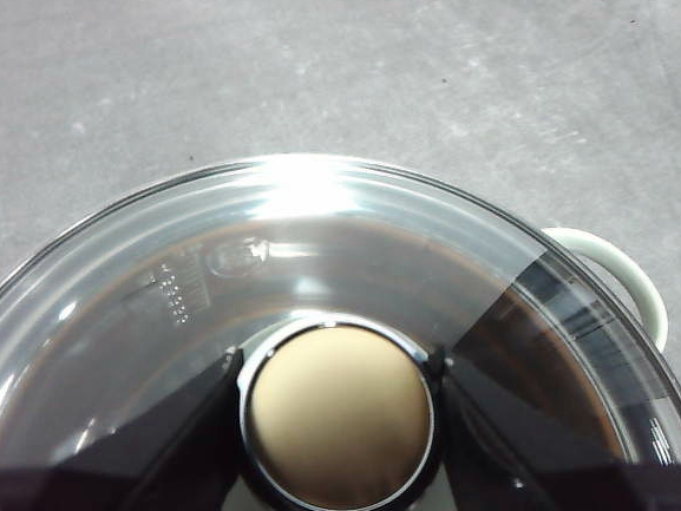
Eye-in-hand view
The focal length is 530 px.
Q1. Figure out whether pixel (x=463, y=119) or the round knob near (x=339, y=415) is nearer the camera.
A1. The round knob near (x=339, y=415).

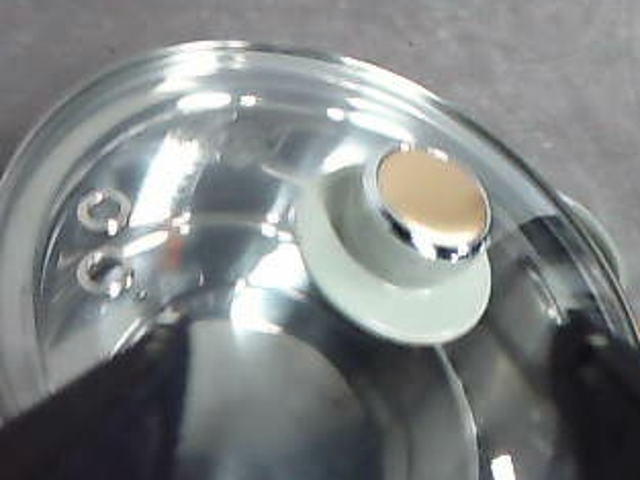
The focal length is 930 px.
Q2. Figure out whether pixel (x=164, y=472) or pixel (x=211, y=444) is nearer the camera.
A2. Pixel (x=164, y=472).

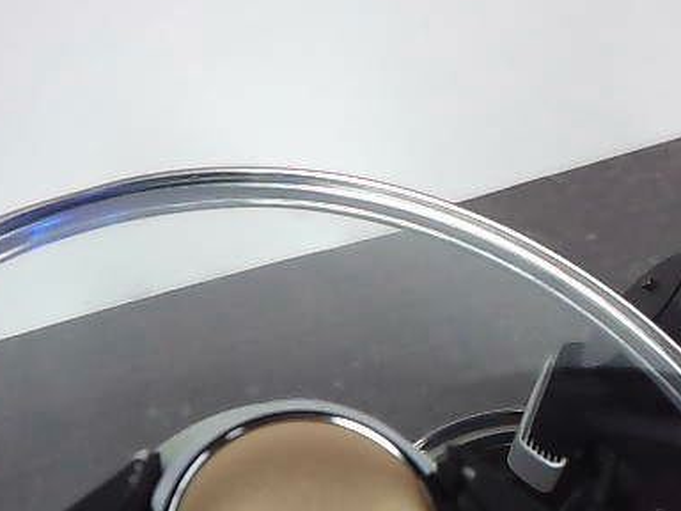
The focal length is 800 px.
Q3. Figure out whether pixel (x=632, y=13) or pixel (x=94, y=96) is nearer the camera.
A3. Pixel (x=94, y=96).

